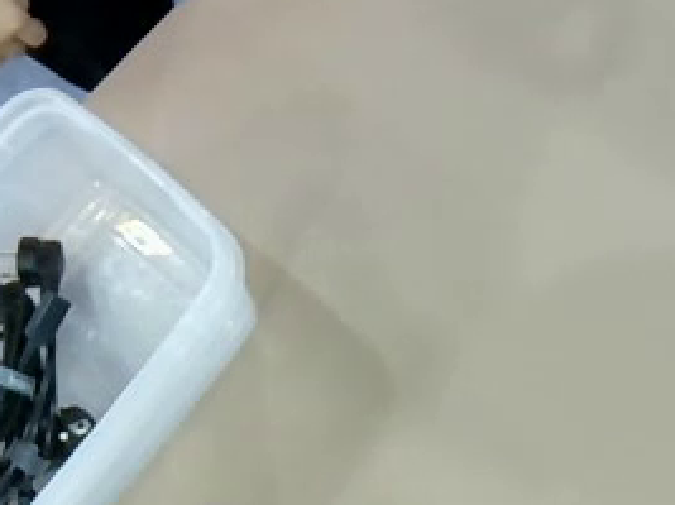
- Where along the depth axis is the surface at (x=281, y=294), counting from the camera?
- It's about 60.1 centimetres away.
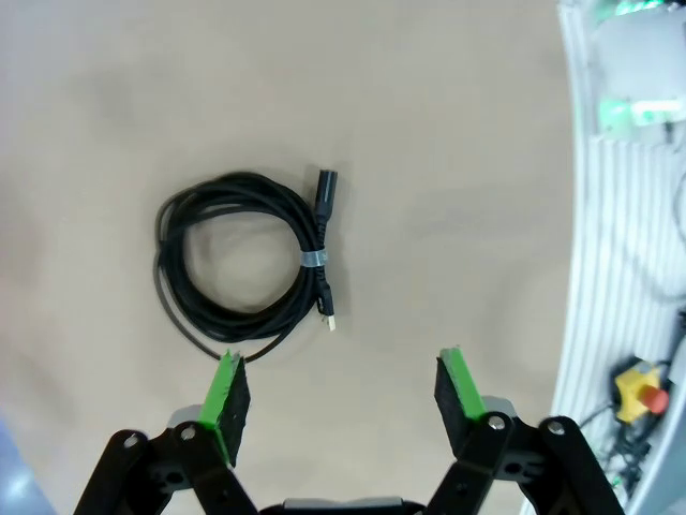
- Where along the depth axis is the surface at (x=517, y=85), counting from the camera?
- It's about 26.2 centimetres away.
